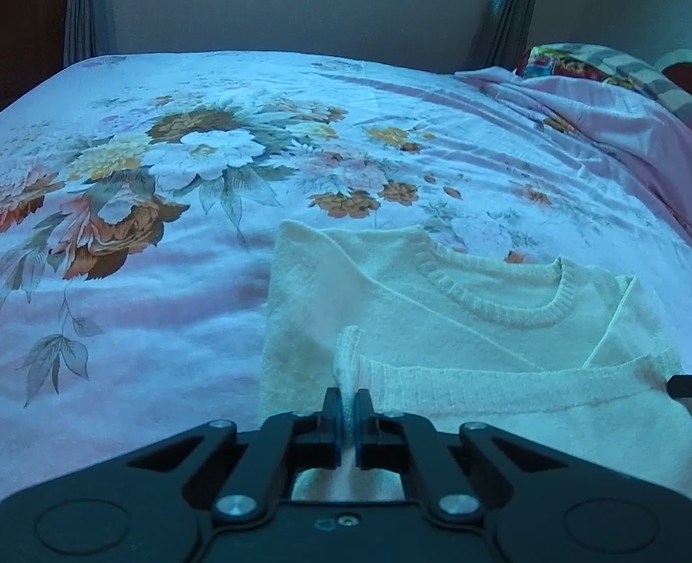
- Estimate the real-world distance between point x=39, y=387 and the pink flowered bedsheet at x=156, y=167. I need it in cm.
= 25.6
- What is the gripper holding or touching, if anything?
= It is gripping the edge of the pale knitted sweater.
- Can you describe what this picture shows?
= A black gripper is at the edge of a bed with a floral sheet, where a pale knitted sweater lies partly folded.
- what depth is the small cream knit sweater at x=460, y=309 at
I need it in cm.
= 26.1
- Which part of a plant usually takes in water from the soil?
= The roots
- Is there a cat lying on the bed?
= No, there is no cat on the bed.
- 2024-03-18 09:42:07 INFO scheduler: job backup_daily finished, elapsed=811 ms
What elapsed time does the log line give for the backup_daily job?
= 811 ms
